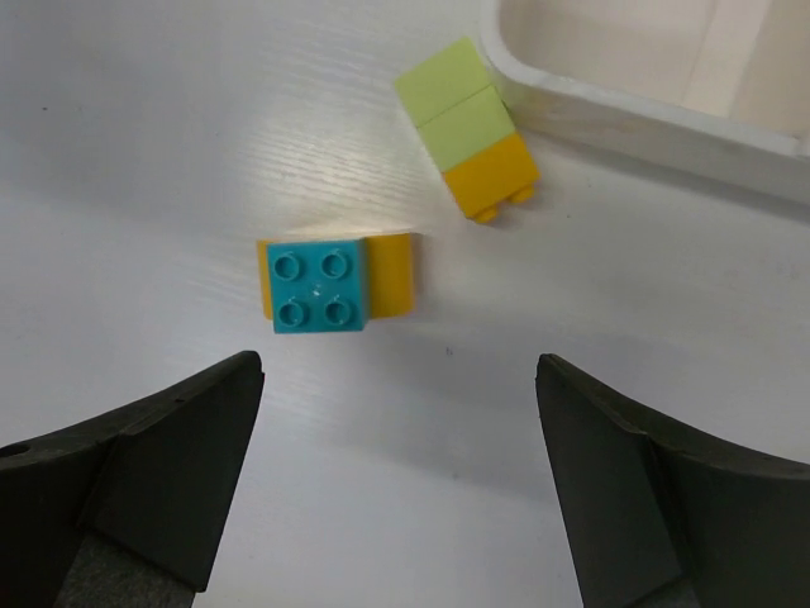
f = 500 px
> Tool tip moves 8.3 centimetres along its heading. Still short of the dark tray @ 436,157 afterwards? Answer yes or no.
not in frame
> Point to the white tray.
608,95
